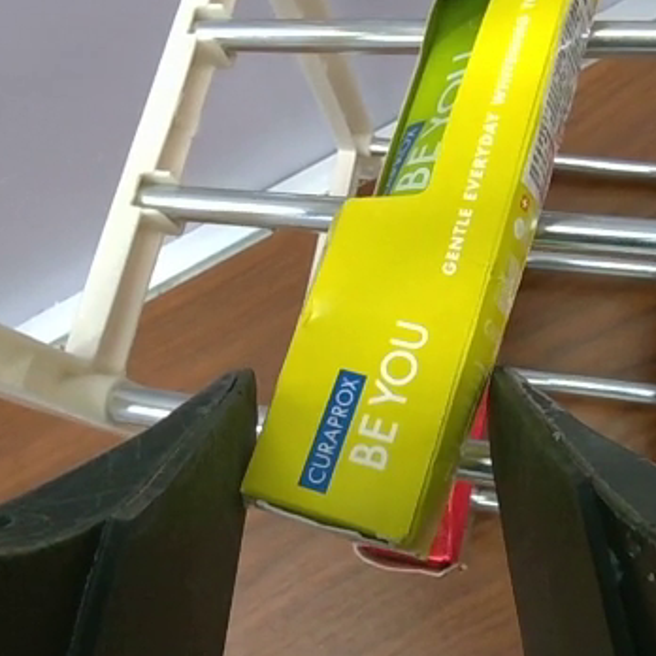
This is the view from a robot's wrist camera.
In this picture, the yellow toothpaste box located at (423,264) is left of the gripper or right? Right.
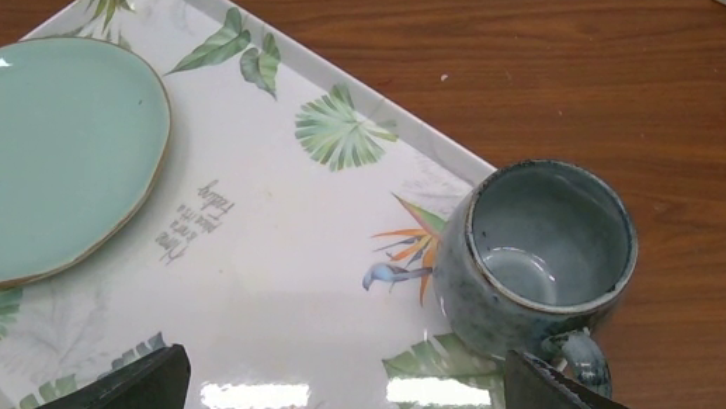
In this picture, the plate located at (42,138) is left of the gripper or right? Left.
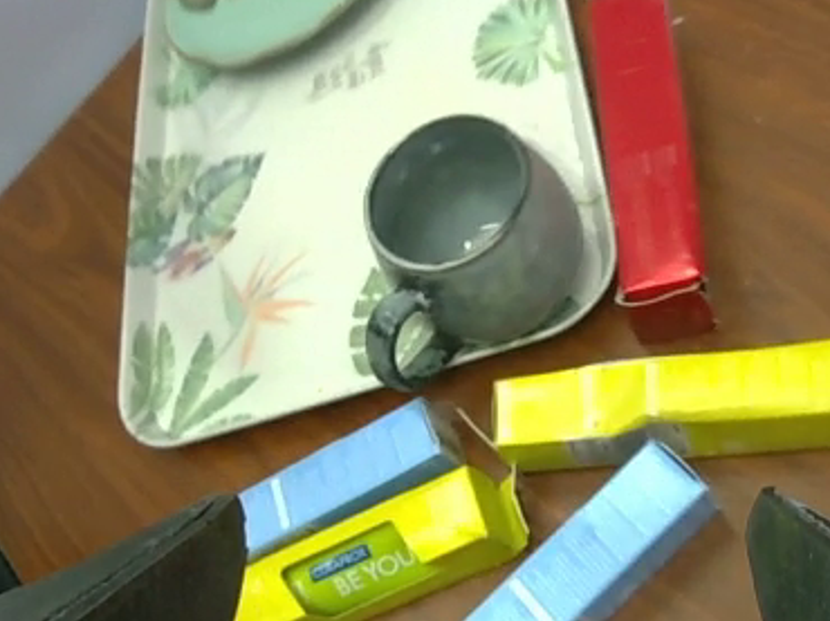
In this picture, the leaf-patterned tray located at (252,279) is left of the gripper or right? Left.
